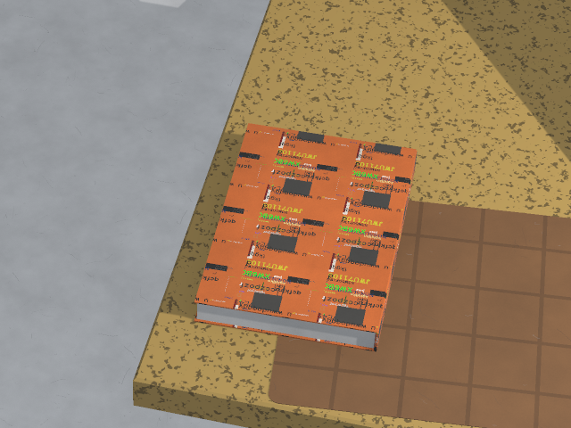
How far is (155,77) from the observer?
2601 mm

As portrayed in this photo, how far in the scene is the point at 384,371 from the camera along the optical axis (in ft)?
4.627

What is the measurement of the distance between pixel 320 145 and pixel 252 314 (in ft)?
0.568

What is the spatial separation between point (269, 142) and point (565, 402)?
0.304 meters

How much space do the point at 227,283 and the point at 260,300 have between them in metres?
0.027

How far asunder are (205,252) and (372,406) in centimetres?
18.1

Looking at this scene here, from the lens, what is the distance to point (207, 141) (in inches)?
99.23

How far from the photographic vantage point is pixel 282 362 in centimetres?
141.2

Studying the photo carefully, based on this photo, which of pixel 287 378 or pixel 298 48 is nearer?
pixel 287 378

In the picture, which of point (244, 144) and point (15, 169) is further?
point (15, 169)

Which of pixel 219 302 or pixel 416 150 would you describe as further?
pixel 416 150

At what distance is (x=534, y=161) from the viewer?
1564 mm

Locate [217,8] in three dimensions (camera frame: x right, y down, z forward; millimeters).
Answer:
(-89, -267, 2701)

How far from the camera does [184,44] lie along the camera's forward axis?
2.648m

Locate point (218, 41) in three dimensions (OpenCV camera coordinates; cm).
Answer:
(-8.6, -22.1, 265.4)

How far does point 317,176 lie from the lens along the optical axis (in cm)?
151.5

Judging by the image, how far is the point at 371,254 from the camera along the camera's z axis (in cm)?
146.0
